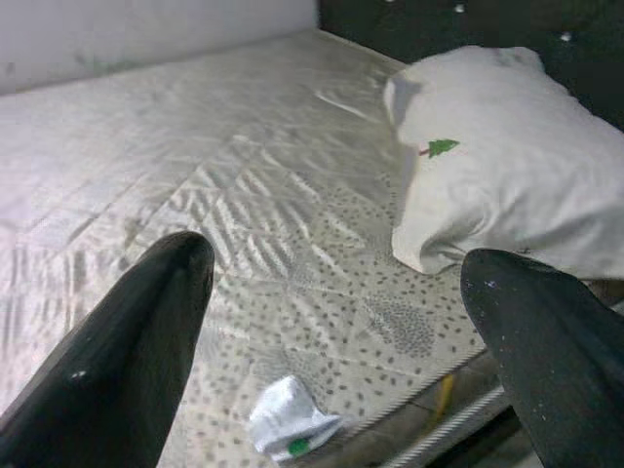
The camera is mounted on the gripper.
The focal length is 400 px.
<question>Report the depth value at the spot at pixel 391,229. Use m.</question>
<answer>~0.626 m.</answer>
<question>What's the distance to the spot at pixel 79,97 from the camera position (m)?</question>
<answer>~1.096 m.</answer>
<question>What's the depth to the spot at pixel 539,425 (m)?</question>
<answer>~0.074 m.</answer>
